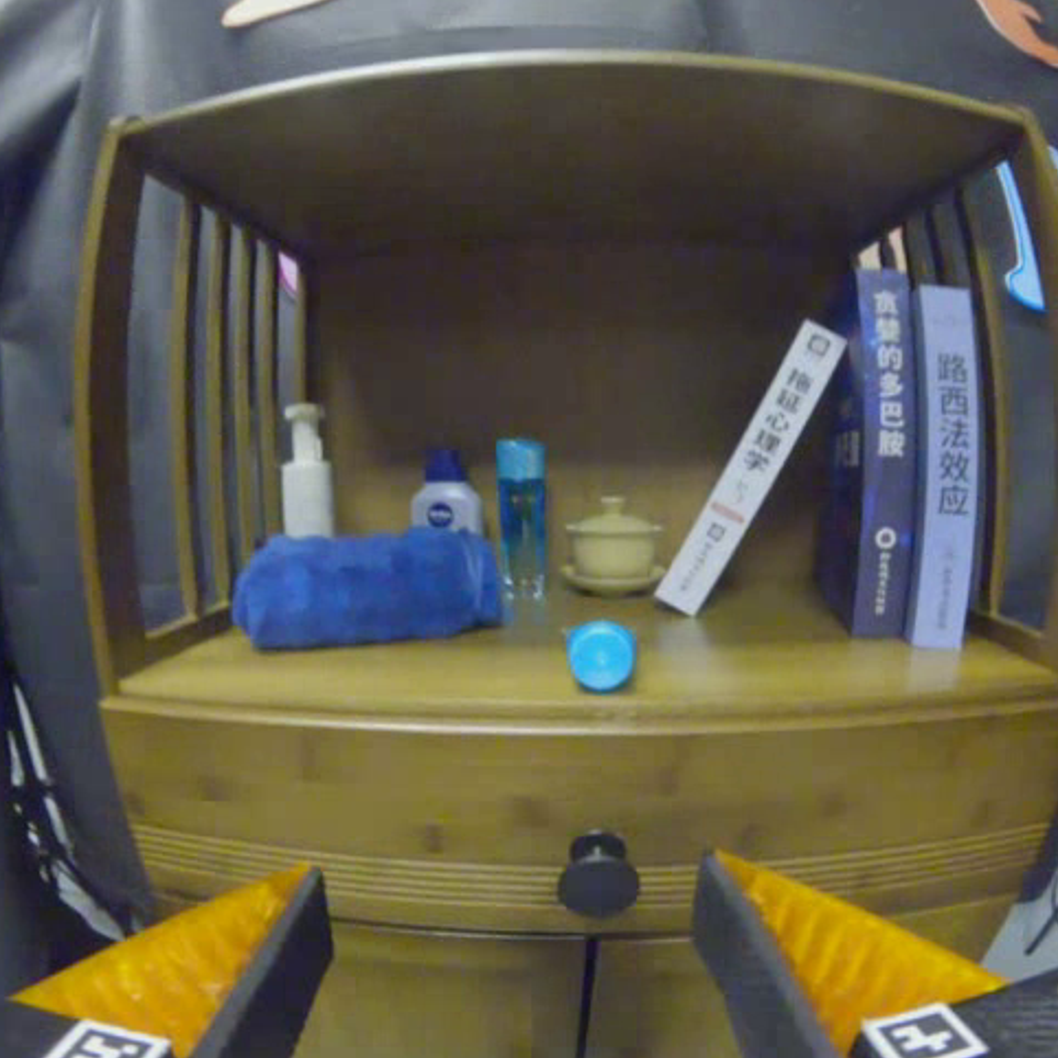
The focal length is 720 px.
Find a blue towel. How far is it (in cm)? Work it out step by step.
Position in the image: (365, 587)
Opposite edges: (234, 596), (501, 579)
Apparent size = √((501 - 234)² + (596 - 579)²) = 268 px
True size ≈ 16.9 cm
Depth = focal length · true size / apparent size = 720 · 16.9 / 268 = 45.4 cm
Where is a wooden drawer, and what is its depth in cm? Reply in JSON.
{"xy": [892, 811], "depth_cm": 31.9}
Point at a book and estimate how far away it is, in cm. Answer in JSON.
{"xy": [784, 411], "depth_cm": 45.2}
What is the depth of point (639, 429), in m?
0.63
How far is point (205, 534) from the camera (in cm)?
48.3
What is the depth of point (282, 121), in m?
0.33
